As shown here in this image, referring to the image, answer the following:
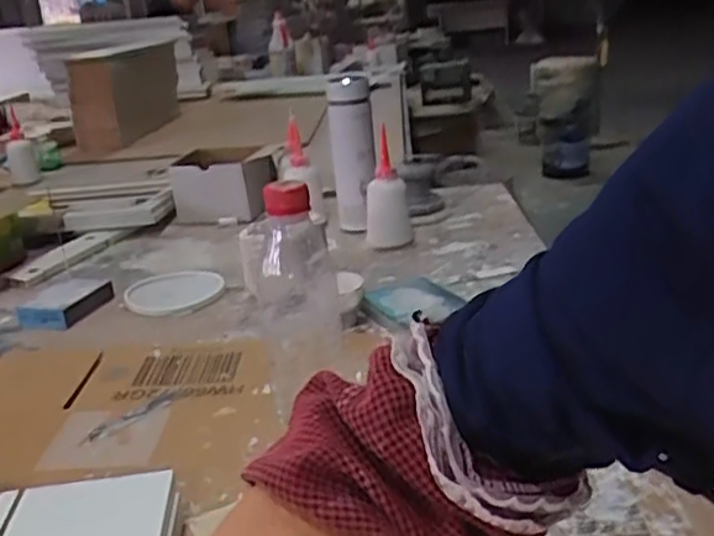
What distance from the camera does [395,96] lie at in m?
2.63

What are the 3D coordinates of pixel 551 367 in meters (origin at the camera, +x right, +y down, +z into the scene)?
(0.071, 0.036, 0.275)

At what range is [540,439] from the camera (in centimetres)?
27.6

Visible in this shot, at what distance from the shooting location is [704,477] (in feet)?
0.94

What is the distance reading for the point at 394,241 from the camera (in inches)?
41.92

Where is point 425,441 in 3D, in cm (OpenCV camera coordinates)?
(2.6, 6.7, 28.9)

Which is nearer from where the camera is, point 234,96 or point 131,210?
point 131,210

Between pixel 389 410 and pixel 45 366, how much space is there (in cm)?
61.1

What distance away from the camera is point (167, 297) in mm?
941

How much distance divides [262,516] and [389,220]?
2.578ft

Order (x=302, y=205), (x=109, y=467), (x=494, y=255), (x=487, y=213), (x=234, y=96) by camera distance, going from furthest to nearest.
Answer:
1. (x=234, y=96)
2. (x=487, y=213)
3. (x=494, y=255)
4. (x=109, y=467)
5. (x=302, y=205)

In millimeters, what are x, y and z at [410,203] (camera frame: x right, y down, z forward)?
(78, -94, 1089)

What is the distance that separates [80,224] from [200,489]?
28.83 inches

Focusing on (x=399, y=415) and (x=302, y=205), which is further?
(x=302, y=205)

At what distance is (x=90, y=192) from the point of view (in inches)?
53.60

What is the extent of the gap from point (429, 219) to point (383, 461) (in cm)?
83.7

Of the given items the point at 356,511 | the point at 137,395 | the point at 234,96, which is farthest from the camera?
the point at 234,96

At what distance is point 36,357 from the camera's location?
0.80m

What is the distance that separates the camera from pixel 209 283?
96.3cm

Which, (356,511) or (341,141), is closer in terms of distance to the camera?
(356,511)

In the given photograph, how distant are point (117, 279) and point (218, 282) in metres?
0.15

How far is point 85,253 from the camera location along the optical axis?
1.12m
